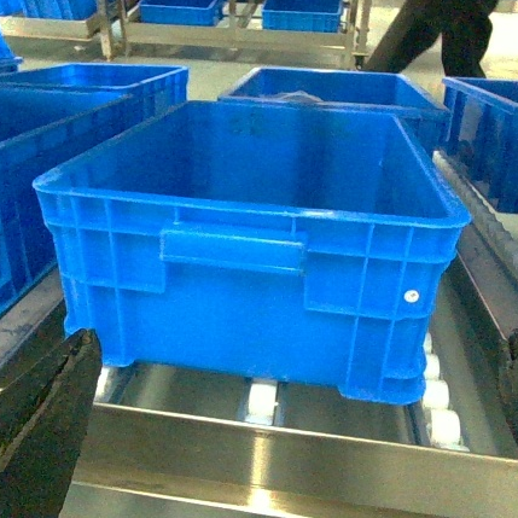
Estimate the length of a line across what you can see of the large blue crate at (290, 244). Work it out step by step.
Physical size ~ 30.0 cm
Edges: (42, 211), (446, 266)
Size in pixels = sqrt((446 - 42)**2 + (266 - 211)**2) = 408 px
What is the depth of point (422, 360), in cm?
38.4
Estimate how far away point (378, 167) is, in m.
0.706
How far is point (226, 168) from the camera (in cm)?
77.7
